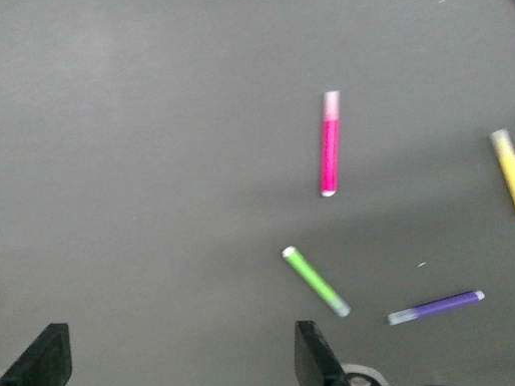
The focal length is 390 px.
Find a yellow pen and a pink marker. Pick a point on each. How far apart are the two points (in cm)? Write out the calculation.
Yellow pen: pixel (502, 143), depth ~ 50.1 cm
Pink marker: pixel (331, 98), depth ~ 48.4 cm
Difference in the image plane ~ 23.6 cm
Depth difference = 50.1 - 48.4 = 1.7 cm
Total distance = sqrt(difference in the image plane**2 + depth difference**2) = sqrt(23.6**2 + 1.7**2) = 23.7 cm
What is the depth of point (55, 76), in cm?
47.4
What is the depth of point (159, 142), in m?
0.496
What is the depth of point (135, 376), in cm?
57.8
